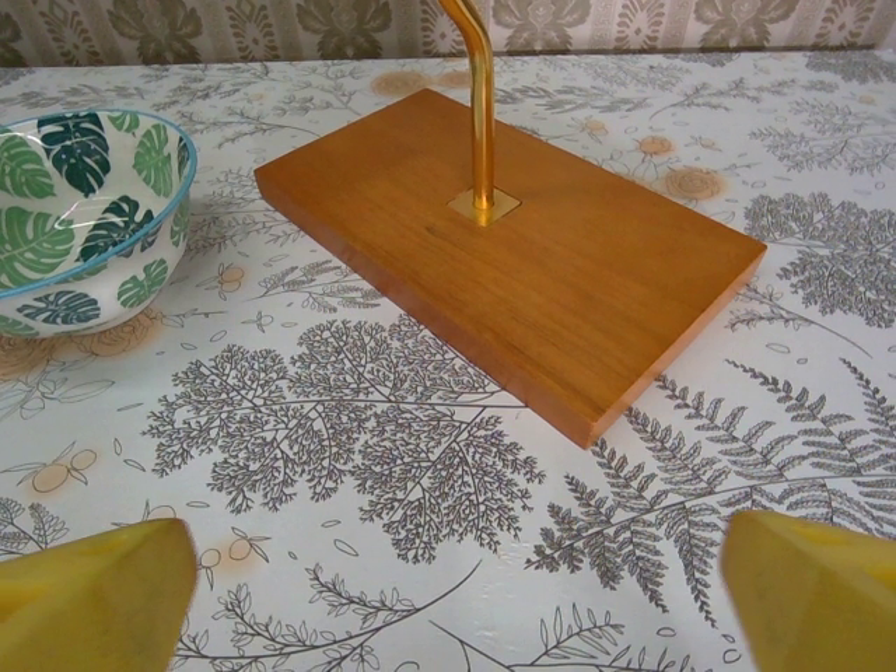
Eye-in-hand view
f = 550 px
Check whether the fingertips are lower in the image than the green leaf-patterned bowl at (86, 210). Yes
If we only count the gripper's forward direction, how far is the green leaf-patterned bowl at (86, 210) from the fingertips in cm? About 19.0 cm
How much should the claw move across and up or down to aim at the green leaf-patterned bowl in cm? Left 17.4 cm; up 1.7 cm
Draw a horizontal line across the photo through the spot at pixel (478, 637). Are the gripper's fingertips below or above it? Above
